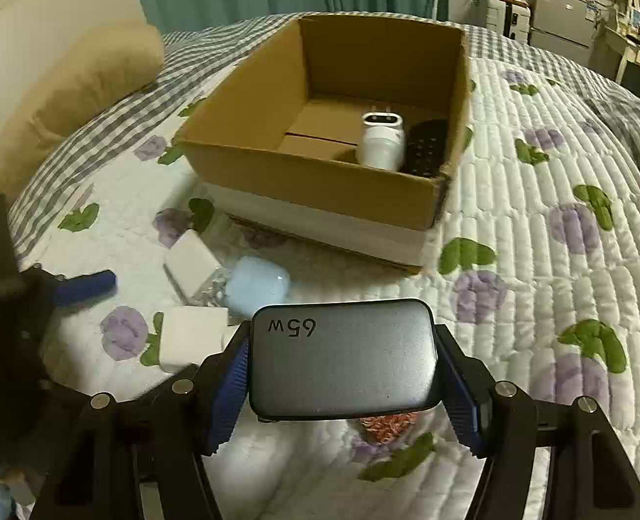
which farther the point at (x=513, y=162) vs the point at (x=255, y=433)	The point at (x=513, y=162).
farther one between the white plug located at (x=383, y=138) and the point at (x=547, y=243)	The white plug located at (x=383, y=138).
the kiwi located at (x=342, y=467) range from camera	Not in this picture.
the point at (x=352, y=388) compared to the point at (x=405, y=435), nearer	The point at (x=352, y=388).
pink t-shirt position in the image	Pink t-shirt not visible.
